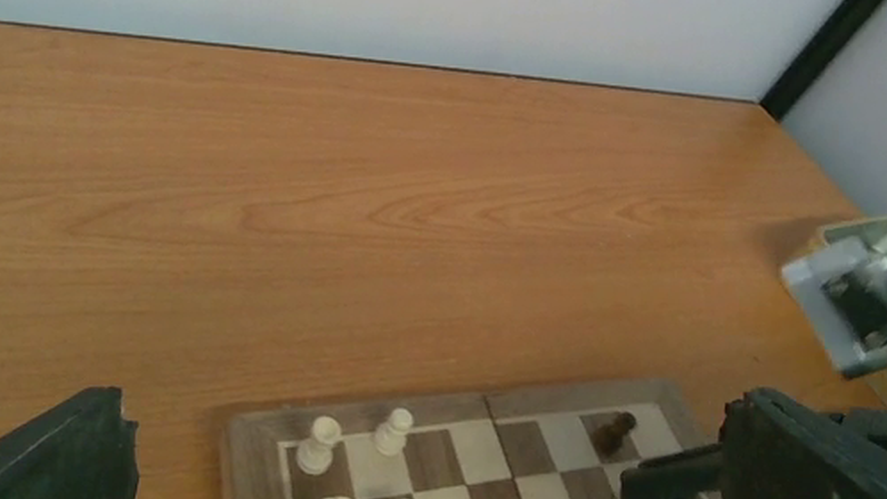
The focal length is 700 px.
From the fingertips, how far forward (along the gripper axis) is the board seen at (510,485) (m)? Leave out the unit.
0.192
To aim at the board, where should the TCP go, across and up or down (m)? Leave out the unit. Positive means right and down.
[0.044, 0.225]
